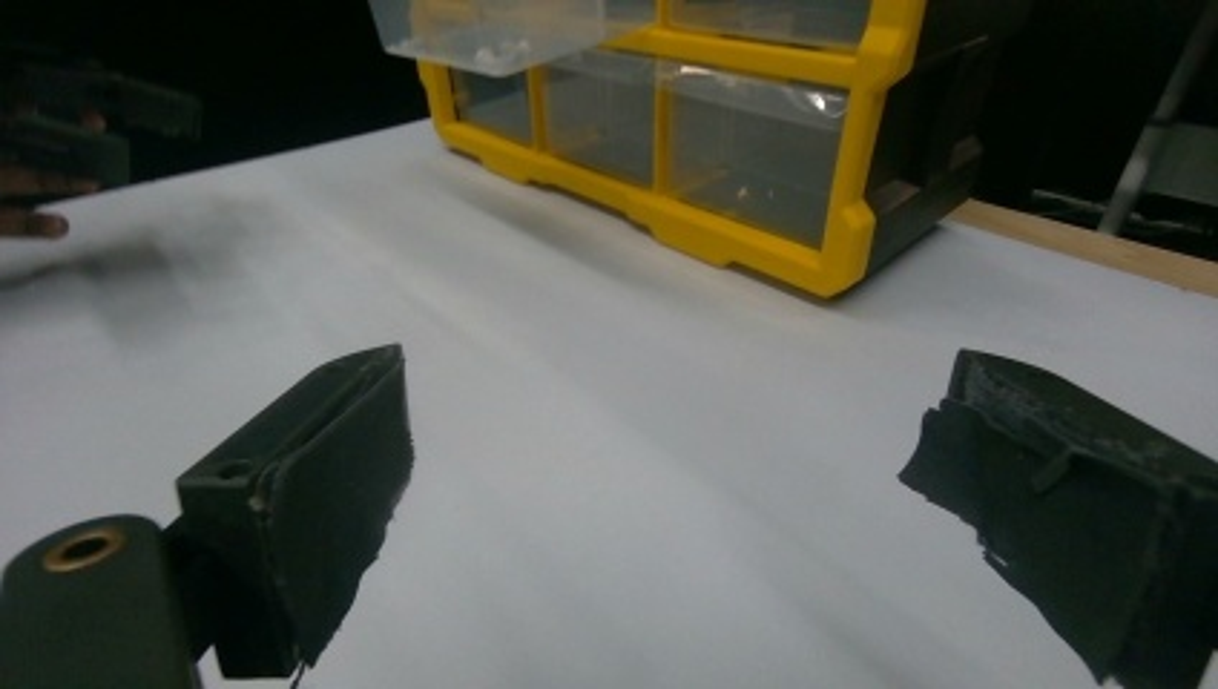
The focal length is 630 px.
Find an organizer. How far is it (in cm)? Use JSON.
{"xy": [759, 122], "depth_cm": 31.5}
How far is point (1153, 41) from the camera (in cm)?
127.9
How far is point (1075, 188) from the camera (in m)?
1.529
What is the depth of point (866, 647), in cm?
17.8
